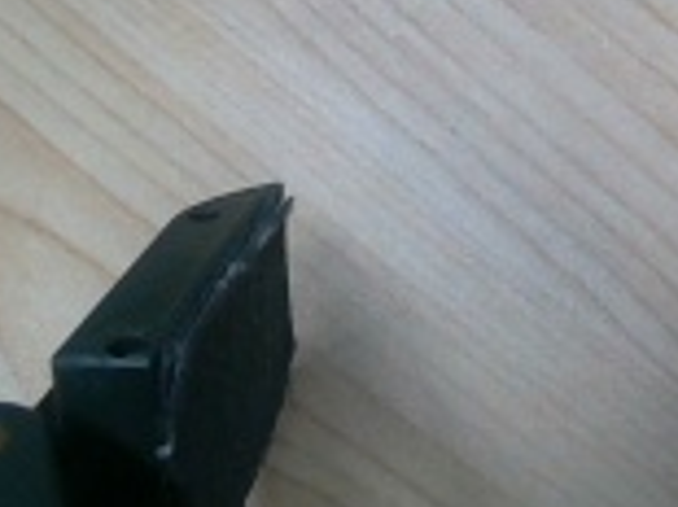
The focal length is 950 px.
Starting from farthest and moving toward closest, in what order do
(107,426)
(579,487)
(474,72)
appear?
(474,72), (579,487), (107,426)

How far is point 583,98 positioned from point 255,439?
65mm

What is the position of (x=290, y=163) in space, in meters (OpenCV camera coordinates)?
(-0.006, -0.012, 0.123)

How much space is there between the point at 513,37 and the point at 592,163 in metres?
0.023

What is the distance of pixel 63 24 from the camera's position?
0.138 m

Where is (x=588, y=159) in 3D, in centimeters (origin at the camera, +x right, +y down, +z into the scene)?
(3.2, -1.2, 11.8)

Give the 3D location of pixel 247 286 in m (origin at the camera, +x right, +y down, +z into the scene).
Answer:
(-0.007, 0.003, 0.081)

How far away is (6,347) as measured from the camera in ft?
0.380

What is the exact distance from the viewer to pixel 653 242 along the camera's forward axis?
0.111m

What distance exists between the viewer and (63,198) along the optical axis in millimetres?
125

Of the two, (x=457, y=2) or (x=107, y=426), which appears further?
(x=457, y=2)

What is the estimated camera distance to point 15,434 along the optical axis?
0.217 ft

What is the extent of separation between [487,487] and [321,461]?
0.059ft

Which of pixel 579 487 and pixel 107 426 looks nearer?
pixel 107 426

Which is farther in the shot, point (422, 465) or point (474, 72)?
point (474, 72)

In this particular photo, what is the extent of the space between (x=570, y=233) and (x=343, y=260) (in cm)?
2.8

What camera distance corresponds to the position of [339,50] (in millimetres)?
131

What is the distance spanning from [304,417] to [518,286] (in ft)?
0.095

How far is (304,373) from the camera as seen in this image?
11.0 centimetres

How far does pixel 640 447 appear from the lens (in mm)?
100

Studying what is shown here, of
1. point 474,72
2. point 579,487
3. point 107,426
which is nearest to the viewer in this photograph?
point 107,426

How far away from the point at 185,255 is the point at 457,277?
42mm

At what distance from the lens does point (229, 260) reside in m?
0.081
